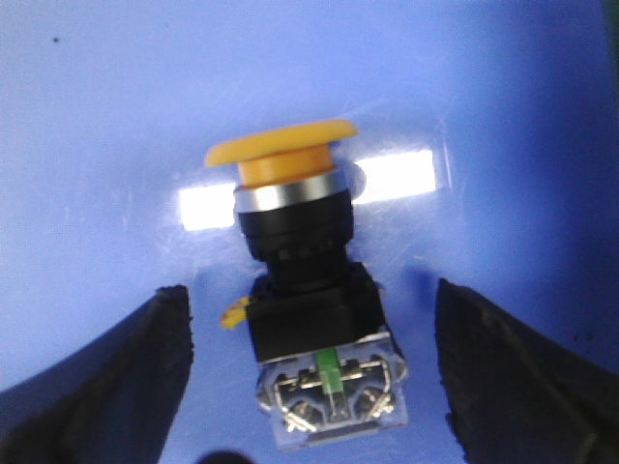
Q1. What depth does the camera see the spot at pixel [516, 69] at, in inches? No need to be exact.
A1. 5 in

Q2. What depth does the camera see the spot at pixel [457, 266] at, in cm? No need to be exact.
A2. 14 cm

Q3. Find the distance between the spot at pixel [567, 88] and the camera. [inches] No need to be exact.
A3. 5 in

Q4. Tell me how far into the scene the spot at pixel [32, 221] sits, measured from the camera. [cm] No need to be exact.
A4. 14 cm

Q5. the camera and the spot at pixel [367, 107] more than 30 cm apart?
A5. no

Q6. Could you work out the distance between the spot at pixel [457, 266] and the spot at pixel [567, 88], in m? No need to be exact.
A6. 0.06 m

